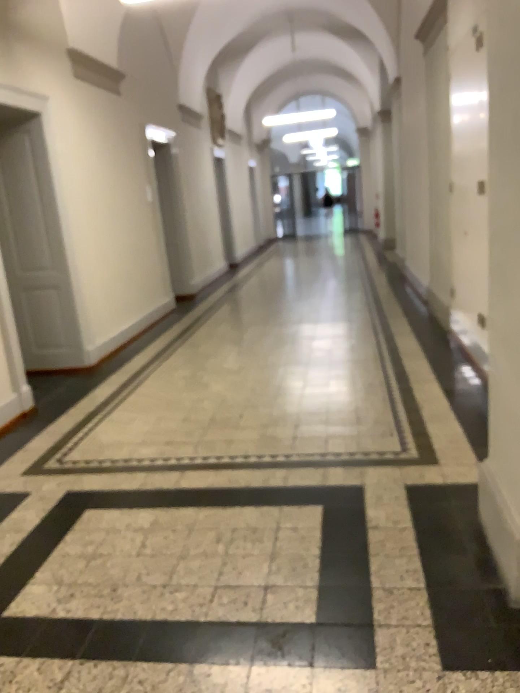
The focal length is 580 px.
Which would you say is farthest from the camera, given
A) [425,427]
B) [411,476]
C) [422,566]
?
[425,427]

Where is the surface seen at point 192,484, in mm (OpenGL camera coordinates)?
(-374, -762, -3164)

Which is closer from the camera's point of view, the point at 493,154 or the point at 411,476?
the point at 493,154

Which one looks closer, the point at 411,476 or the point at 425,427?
the point at 411,476

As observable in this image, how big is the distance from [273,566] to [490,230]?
1551 millimetres

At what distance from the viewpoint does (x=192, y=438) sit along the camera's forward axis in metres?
3.77

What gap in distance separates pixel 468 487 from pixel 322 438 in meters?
0.97

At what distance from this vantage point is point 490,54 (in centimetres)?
194

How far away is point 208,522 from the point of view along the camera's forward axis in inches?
109

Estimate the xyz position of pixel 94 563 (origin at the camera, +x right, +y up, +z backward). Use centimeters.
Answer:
(-72, -95, -252)

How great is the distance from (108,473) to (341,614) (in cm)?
177

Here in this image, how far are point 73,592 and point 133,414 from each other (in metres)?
2.05

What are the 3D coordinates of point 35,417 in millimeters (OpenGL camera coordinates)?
(-1718, -551, -4426)

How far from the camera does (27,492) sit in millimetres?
3240

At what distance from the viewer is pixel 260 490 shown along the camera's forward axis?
119 inches

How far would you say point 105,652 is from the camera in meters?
2.00

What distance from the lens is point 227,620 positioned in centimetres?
210

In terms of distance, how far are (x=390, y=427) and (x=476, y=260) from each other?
1.46 meters

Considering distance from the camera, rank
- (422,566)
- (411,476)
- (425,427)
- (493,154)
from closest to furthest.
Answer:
1. (493,154)
2. (422,566)
3. (411,476)
4. (425,427)

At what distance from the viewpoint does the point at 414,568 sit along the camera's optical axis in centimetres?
230

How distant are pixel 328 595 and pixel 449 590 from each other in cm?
45

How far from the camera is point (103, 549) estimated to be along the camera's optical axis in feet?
8.57
